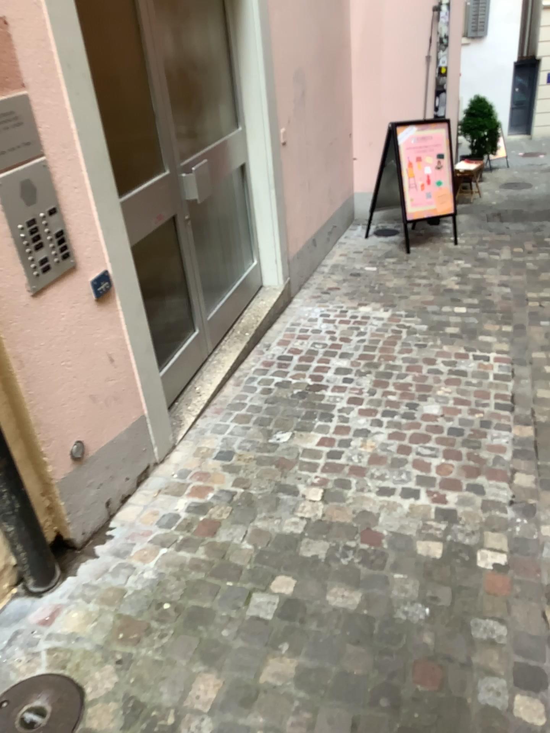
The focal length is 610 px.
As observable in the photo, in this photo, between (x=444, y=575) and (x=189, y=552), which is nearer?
(x=444, y=575)

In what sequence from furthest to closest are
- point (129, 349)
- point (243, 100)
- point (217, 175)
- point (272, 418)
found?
1. point (243, 100)
2. point (217, 175)
3. point (272, 418)
4. point (129, 349)

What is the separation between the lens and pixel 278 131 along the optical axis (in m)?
4.08

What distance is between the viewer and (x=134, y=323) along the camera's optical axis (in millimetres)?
2436

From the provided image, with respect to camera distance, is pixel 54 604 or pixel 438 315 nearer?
pixel 54 604

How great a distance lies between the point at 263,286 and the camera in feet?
14.1

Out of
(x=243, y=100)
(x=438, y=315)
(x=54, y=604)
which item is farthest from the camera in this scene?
(x=438, y=315)

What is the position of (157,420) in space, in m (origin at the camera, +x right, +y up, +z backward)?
(-0.52, -0.28, -2.69)

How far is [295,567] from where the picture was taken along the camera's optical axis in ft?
6.88

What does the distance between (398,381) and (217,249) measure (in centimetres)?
136

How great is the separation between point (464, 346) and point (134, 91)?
2383mm

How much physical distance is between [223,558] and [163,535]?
0.90 ft

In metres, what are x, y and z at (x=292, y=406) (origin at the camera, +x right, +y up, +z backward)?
(0.10, -0.25, -3.19)

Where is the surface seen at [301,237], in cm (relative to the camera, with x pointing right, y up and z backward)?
(22, 97, -487)

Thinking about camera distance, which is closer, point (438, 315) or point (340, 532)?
point (340, 532)

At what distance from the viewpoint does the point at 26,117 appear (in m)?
1.77

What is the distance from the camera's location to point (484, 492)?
7.97 feet

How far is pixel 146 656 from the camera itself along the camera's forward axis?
1766 mm

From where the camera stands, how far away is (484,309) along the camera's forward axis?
430cm

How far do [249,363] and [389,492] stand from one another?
4.77 ft

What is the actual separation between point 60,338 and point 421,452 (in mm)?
1629

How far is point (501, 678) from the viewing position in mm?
1675

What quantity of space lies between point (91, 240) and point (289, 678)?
1.55 metres
